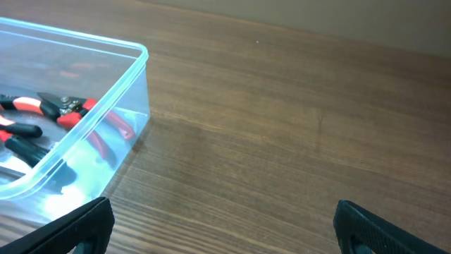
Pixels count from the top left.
fingertips to the container at (65, 63)	0.298 metres
